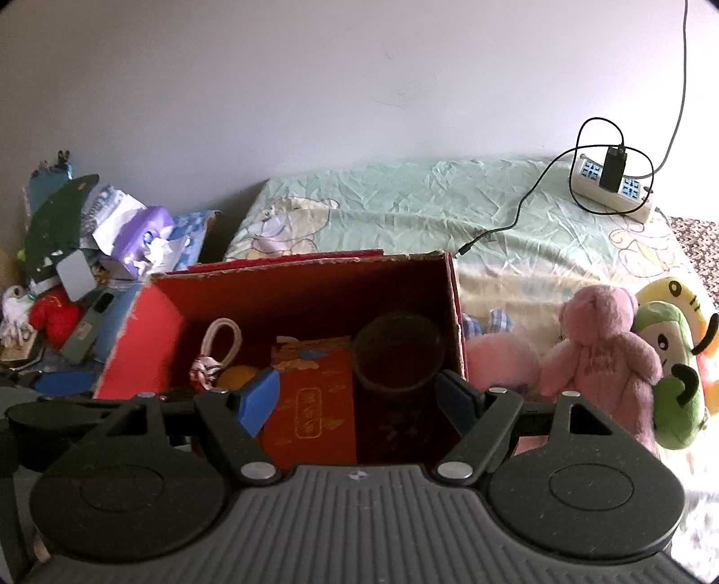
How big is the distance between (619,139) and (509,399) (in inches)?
28.36

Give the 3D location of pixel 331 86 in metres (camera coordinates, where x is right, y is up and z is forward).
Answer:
(-0.049, 0.366, 0.520)

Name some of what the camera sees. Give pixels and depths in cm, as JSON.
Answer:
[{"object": "dark cup", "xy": [398, 355], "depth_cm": 31.2}, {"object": "red packet", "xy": [310, 404], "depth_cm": 28.0}, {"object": "bed", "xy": [405, 207], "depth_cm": 52.6}, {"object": "pink teddy bear", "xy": [598, 355], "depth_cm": 20.6}]

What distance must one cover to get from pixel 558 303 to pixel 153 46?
2.702 ft

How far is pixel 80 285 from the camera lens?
1.483 ft

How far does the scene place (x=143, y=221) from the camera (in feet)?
1.817

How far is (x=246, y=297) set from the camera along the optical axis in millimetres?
314

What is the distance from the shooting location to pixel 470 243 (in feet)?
1.436

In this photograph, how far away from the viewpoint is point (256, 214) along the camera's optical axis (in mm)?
582

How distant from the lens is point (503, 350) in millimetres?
264

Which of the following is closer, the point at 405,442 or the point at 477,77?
the point at 405,442

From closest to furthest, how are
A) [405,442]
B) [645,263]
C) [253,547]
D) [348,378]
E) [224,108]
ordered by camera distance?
[253,547] < [405,442] < [348,378] < [645,263] < [224,108]

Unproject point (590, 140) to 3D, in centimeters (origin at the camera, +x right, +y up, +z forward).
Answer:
(46.7, 30.2, 50.7)

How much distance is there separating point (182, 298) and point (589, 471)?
367 mm

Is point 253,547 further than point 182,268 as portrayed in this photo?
No

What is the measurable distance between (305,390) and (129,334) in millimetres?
181

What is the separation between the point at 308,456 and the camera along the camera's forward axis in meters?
0.250

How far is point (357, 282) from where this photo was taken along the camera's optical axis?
28.8 centimetres
